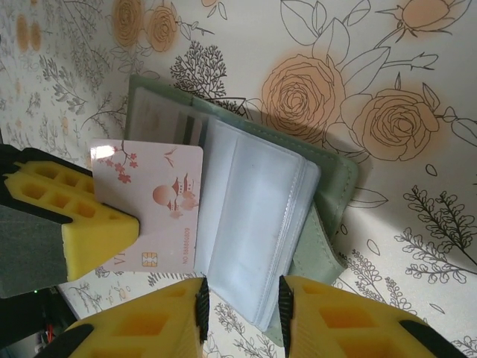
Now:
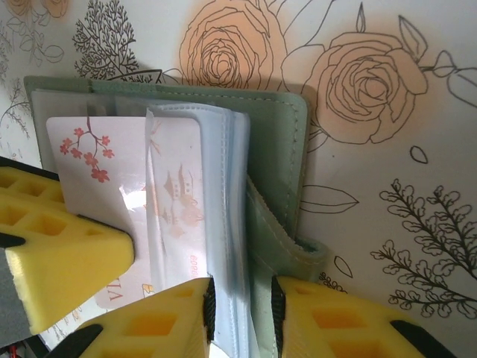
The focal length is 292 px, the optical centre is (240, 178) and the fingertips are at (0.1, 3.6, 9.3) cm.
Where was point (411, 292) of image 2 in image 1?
[422, 265]
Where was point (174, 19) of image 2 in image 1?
[262, 65]
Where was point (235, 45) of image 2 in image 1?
[307, 88]
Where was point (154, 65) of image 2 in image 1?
[240, 94]
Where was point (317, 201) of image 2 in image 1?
[358, 199]
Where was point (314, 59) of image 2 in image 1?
[364, 103]
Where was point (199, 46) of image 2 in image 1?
[279, 85]
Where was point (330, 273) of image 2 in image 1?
[363, 252]
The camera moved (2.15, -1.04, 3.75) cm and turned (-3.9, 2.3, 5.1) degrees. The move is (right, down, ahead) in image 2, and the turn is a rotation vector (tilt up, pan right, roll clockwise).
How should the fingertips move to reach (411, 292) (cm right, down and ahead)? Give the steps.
Match in image 1: (422, 265)
Lens distortion: small
Without the rotation = (422, 265) rotated by (3.9, -2.3, -5.1) degrees = (409, 227)
Disparity in y = 227 − 292 = -65 px
Pixels from centre = 227 − 178 = 49 px
Depth = (focal length × move down − pixels from centre × move ahead) / disparity = (292 × (-1.04) − 49 × 3.75) / (-65) = (-303.68 − 183.75) / (-65) = -487.43 / (-65) = 7.5 cm
Right of the camera = (x − centre x) × depth / focal length = (411 − 240) × 7.5 / 292 = 4.4 cm
Down from the camera = (y − centre y) × depth / focal length = (292 − 178) × 7.5 / 292 = 2.9 cm
From the fingertips = (right, down, depth) − fingertips = (4.4, 2.9, 7.5) − (0.1, 3.6, 9.3) = (4.3, -0.7, -1.8) cm
Would closing now pinch that exact spot? maybe
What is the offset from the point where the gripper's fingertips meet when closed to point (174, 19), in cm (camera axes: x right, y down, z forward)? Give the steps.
Match in image 1: (262, 65)
Lens distortion: small
Without the rotation = (262, 65) rotated by (3.9, -2.3, -5.1) degrees = (239, 41)
Disparity in x = 239 − 174 = 65 px
Pixels from centre = 239 − 240 = -1 px
Depth = (focal length × move right − pixels from centre × move ahead) / disparity = (292 × 2.15 − (-1) × 3.75) / 65 = (627.8 − (-3.75)) / 65 = 631.55 / 65 = 9.7 cm
Right of the camera = (x − centre x) × depth / focal length = (174 − 240) × 9.7 / 292 = -2.2 cm
Down from the camera = (y − centre y) × depth / focal length = (19 − 178) × 9.7 / 292 = -5.3 cm
From the fingertips = (right, down, depth) − fingertips = (-2.2, -5.3, 9.7) − (0.1, 3.6, 9.3) = (-2.3, -8.9, 0.4) cm
Would closing now pinch that exact spot? no
